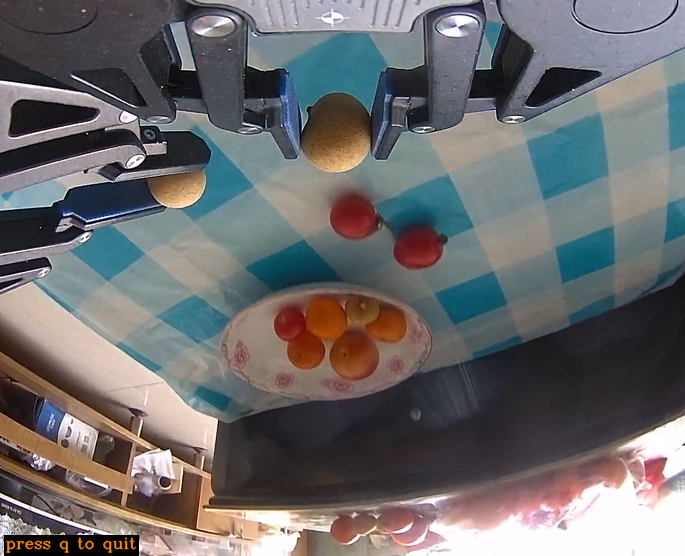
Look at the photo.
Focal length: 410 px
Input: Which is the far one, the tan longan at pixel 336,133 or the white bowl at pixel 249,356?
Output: white bowl
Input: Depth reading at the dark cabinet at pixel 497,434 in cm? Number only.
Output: 37.0
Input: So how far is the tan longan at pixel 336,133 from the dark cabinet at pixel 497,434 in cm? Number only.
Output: 34.9
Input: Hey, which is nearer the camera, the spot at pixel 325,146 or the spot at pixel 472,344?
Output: spot at pixel 325,146
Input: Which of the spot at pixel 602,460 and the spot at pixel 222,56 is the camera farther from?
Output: spot at pixel 602,460
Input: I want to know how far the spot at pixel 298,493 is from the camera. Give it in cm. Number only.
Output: 41.7
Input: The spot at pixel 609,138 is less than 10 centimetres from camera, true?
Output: no
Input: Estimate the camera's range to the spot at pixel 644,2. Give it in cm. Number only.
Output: 3.9
